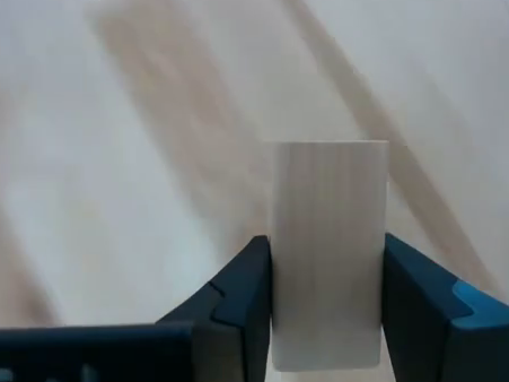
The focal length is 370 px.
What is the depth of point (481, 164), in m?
0.176
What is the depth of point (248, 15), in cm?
19.1
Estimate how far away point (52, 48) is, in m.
0.199
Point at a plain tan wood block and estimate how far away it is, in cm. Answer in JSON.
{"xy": [330, 174], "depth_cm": 9.0}
